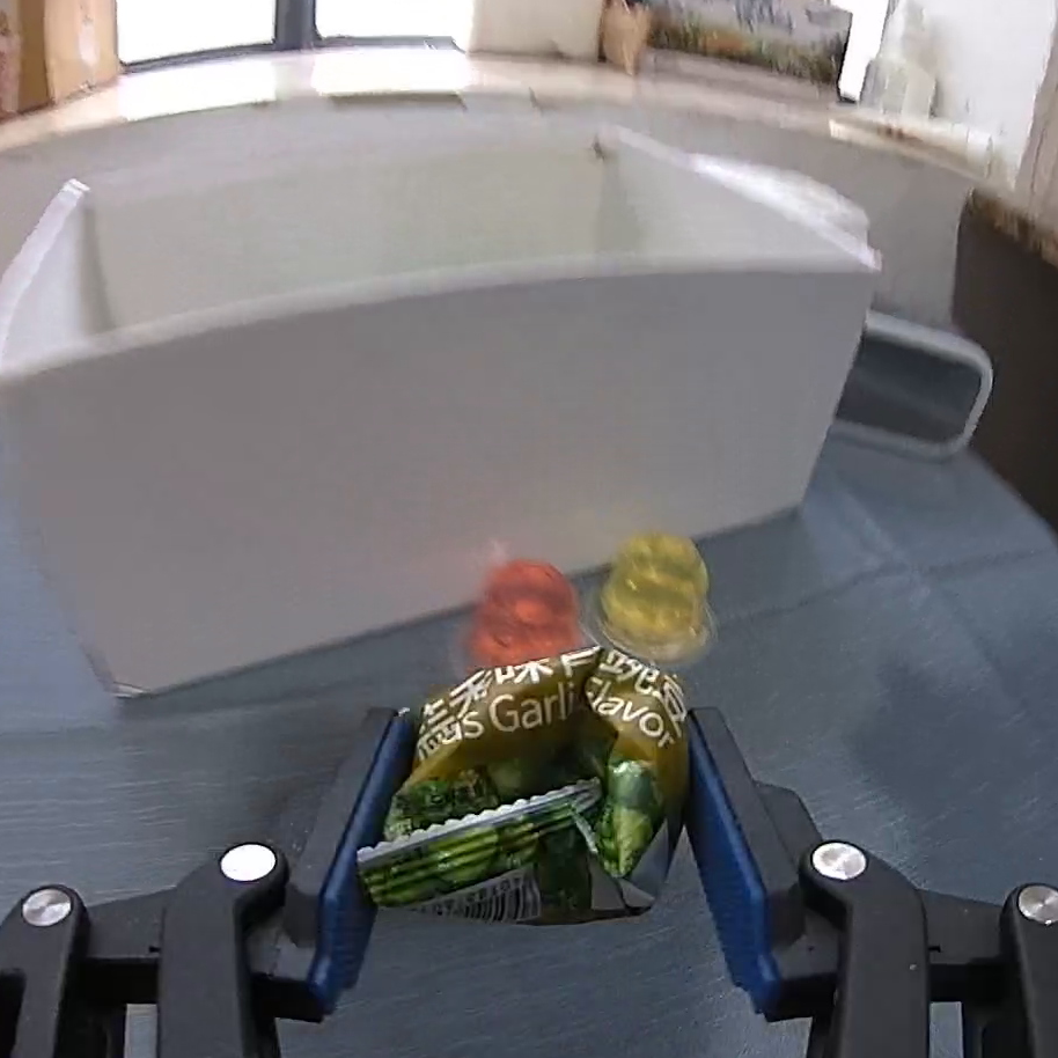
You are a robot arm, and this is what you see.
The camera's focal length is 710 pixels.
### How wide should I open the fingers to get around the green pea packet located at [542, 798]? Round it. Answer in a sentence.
I'd put it at 4 centimetres.

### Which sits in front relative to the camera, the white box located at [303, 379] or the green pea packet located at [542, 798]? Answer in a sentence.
The nearer one is the green pea packet.

